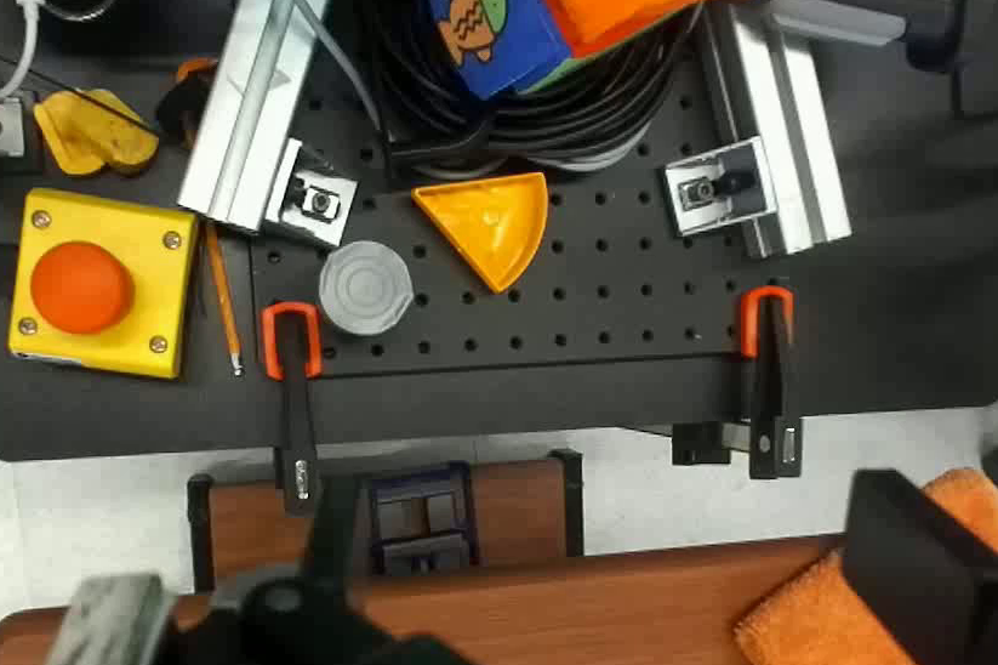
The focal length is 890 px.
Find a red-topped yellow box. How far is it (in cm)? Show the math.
Position in the image: (110, 278)
Opposite edges: (90, 368), (114, 201)
Apparent span = sqrt((114 - 90)^2 + (368 - 201)^2) = 169 px
Real span ≈ 7.5 cm
Depth = focal length * real span / apparent span = 890 * 7.5 / 169 = 39.5 cm
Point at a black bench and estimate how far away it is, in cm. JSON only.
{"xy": [523, 399], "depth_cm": 50.0}
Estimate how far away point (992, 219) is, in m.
0.532
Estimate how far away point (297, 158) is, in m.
0.432
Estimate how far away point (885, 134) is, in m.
0.515
